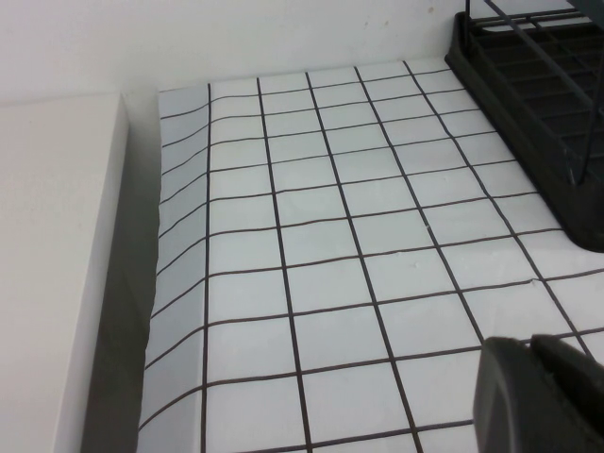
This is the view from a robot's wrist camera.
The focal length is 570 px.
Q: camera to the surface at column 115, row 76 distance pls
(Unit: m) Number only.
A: 0.581
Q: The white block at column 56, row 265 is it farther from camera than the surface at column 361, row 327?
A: yes
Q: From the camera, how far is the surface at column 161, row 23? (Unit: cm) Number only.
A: 55.2
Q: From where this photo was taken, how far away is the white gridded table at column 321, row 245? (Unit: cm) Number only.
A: 37.8
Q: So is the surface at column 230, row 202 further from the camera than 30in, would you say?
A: no
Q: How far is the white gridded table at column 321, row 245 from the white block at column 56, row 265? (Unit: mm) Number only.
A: 182
